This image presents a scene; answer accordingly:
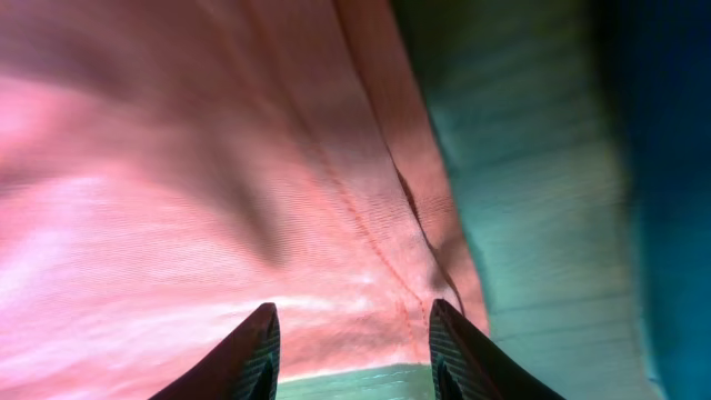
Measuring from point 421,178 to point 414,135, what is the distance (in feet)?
0.037

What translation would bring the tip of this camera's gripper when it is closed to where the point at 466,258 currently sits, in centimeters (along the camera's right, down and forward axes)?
(3.4, -1.7, 1.2)

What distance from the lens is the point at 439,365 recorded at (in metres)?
0.087

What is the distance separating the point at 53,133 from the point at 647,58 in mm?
115

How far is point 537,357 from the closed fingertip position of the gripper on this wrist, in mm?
107

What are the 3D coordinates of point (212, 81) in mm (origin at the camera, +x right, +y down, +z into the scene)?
(-25, -21, 64)

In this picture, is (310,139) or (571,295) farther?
(571,295)

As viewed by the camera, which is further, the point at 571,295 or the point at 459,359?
the point at 571,295

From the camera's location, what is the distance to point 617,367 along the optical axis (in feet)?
0.536

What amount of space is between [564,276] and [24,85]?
0.146 m

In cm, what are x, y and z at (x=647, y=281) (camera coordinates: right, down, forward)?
(9.7, 2.7, 11.8)

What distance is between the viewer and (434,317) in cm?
9.0

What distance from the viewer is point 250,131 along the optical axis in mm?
70

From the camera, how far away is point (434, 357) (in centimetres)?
9.0

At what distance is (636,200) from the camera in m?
0.095

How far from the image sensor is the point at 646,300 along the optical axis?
0.126 m

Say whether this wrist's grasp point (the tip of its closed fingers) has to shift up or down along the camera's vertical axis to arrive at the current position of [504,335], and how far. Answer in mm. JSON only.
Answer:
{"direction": "down", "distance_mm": 19}

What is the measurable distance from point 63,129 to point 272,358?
0.066 metres

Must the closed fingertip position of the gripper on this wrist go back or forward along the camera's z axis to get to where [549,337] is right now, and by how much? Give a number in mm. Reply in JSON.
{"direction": "forward", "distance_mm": 49}

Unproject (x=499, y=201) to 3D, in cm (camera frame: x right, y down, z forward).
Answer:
(3.9, 0.1, 9.5)

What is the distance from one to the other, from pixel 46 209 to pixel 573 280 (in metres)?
0.150

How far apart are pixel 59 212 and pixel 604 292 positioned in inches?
6.40

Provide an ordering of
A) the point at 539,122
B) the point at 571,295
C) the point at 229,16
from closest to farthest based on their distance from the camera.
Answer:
the point at 229,16 → the point at 539,122 → the point at 571,295

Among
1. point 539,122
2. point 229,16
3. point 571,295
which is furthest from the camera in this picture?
point 571,295

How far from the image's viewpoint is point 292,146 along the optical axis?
0.239 ft

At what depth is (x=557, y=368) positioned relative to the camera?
6.43 inches
